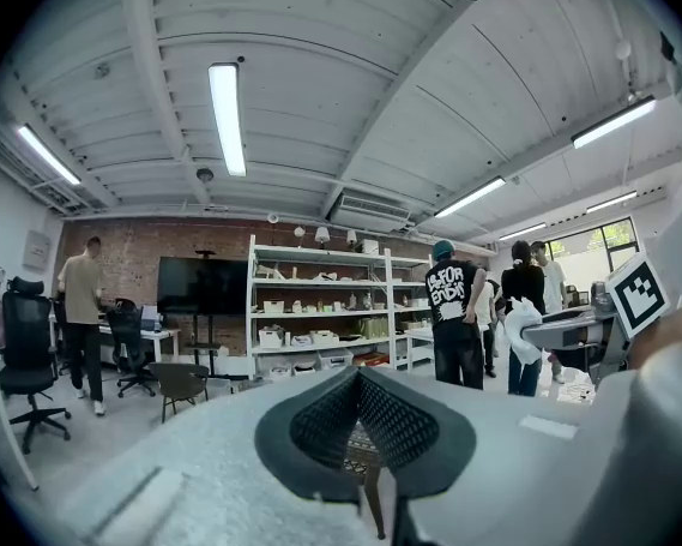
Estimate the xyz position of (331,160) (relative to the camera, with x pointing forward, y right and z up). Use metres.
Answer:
(2.059, -0.133, 1.401)

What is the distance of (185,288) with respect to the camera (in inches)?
73.76

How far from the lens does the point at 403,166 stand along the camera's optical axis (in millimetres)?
2102

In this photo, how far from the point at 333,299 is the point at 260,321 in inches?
46.63

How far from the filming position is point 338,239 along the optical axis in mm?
3237

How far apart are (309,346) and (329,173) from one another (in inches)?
89.48

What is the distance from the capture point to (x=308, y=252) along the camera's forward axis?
236.9 centimetres

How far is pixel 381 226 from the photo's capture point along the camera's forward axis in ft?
10.57

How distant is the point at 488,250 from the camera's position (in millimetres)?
4299

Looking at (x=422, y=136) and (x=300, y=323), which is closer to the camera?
(x=422, y=136)

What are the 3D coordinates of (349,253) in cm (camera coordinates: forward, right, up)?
(254.8, 11.8, 27.3)

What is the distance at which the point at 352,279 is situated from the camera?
315.3cm

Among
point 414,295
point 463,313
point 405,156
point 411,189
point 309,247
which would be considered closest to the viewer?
point 463,313

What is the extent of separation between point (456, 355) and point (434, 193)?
253.0 cm

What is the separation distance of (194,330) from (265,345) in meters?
1.00

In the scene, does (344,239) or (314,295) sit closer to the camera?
(314,295)

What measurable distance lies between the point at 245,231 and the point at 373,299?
2453 millimetres

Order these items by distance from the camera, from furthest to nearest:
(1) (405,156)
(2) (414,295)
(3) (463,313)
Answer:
1. (2) (414,295)
2. (1) (405,156)
3. (3) (463,313)

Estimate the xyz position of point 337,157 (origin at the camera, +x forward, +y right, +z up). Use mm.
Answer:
(2018, -59, 1410)

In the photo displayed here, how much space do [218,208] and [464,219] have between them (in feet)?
15.16

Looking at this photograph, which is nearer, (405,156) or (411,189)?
(405,156)

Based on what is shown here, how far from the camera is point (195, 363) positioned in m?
1.86

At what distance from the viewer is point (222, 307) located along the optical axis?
2052 millimetres
